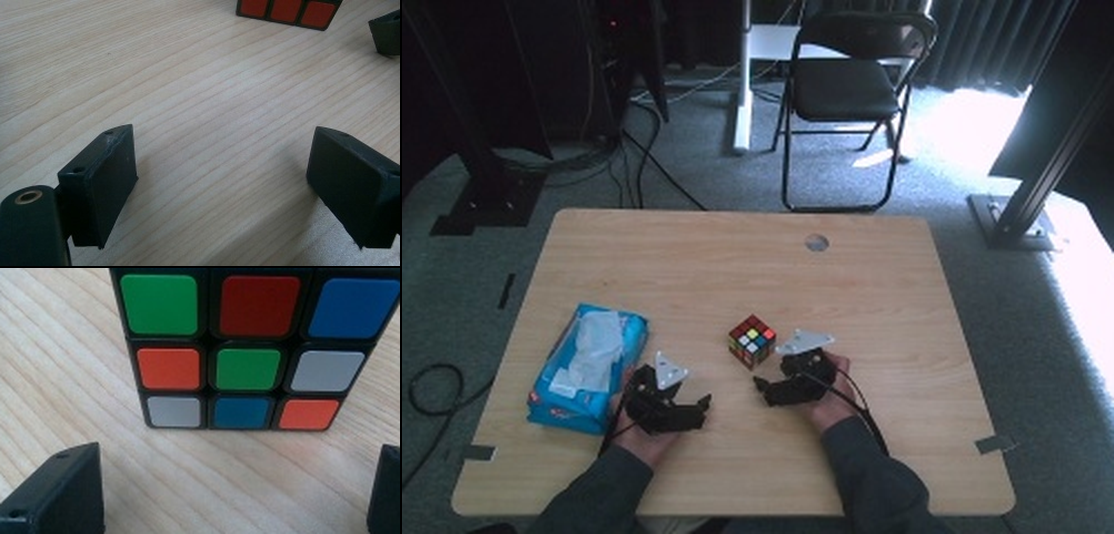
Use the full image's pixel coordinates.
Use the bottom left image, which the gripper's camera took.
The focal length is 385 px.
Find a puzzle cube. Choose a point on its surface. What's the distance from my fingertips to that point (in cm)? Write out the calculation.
Where the fingertips would meet: pixel (228, 475), depth ≈ 11.2 cm
Puzzle cube: pixel (249, 339), depth ≈ 7.6 cm
Ahead = object depth - fingertip depth = 7.6 - 11.2 = -3.6 cm
Right of the fingertips ≈ 0.1 cm
Down from the fingertips ≈ -2.9 cm
Total distance = √(ahead² + right² + down²) = √((-3.6)² + 0.1² + (-2.9)²) = 4.6 cm
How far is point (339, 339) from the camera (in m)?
0.075
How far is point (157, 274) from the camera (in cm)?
6.4
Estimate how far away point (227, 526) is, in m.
0.103
